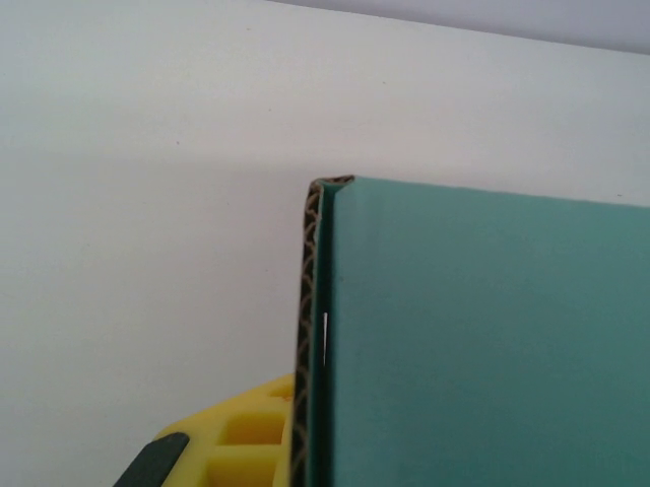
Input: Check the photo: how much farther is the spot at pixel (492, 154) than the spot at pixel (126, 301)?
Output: By about 13.5 cm.
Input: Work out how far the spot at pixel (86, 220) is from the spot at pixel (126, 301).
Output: Roughly 5.8 cm.
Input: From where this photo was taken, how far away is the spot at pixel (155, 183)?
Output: Approximately 25.7 cm.
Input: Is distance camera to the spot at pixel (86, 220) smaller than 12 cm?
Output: No
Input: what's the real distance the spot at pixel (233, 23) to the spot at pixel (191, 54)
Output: About 6.0 cm, straight-line.
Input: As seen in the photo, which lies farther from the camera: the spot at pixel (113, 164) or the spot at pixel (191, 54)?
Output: The spot at pixel (191, 54) is farther.
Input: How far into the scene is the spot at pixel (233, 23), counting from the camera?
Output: About 35.7 cm from the camera.
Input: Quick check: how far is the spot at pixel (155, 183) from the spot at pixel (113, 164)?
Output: About 3.0 cm, straight-line.
